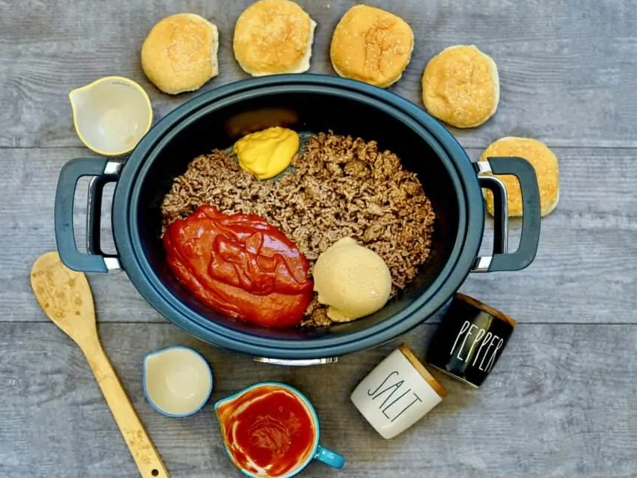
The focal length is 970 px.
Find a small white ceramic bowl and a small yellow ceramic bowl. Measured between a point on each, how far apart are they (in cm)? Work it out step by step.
Small white ceramic bowl: at (176, 381), depth ≈ 107.5 cm
Small yellow ceramic bowl: at (111, 115), depth ≈ 110.9 cm
Difference across the image ≈ 30.9 cm
Depth difference = 110.9 - 107.5 = 3.4 cm
Straight-line distance = sqrt(difference across the image^2 + depth difference^2) = sqrt(30.9^2 + 3.4^2) = 31.1 cm
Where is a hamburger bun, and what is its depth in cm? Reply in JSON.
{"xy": [461, 86], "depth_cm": 108.9}
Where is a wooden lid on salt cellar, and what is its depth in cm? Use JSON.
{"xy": [422, 370], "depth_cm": 101.5}
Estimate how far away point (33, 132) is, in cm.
111.7
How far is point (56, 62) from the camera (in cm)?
112.7
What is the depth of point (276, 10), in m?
1.097
